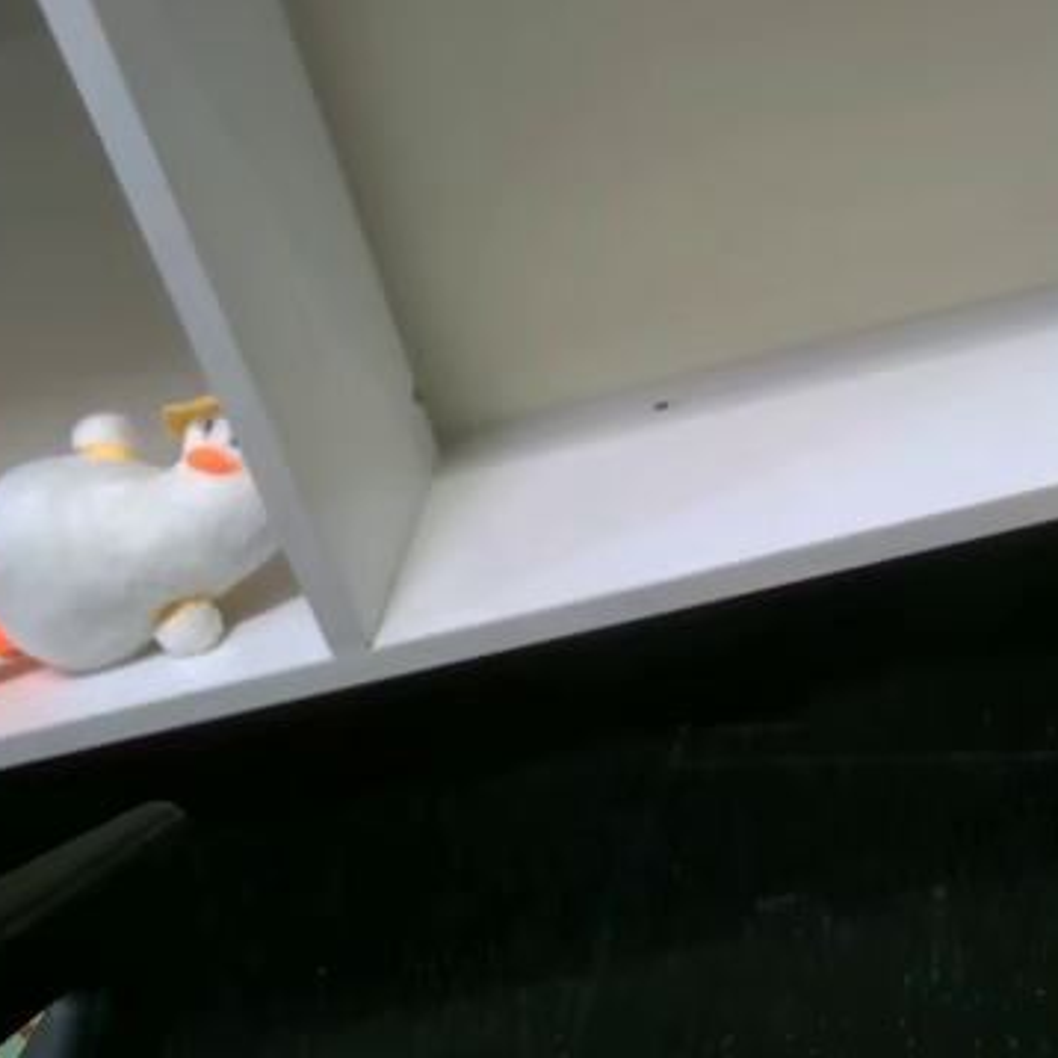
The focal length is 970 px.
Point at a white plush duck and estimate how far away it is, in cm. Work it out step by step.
Location: (113, 542)
Opposite edges: (30, 461), (80, 668)
Size in pixels = sqrt((80 - 30)**2 + (668 - 461)**2) = 213 px
Actual size ~ 7.4 cm
Depth = focal length * actual size / size in pixels = 970 * 7.4 / 213 = 33.7 cm
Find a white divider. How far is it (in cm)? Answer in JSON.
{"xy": [184, 63], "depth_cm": 27.8}
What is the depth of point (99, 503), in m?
0.324
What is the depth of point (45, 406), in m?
0.438
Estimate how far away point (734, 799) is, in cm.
34.8
